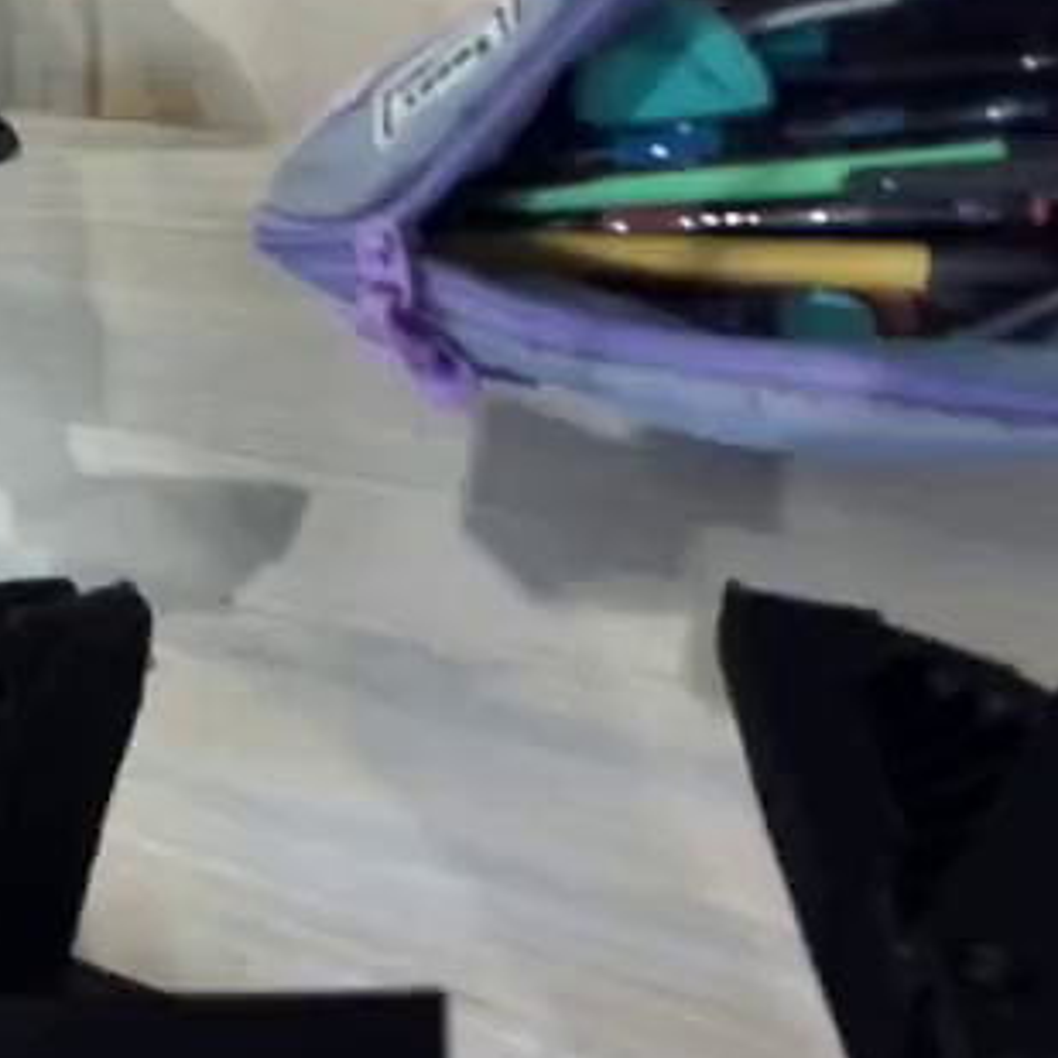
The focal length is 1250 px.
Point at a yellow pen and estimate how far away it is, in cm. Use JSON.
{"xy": [737, 261], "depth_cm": 27.2}
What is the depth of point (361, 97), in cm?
28.9
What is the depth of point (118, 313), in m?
0.380
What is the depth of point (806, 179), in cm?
26.2
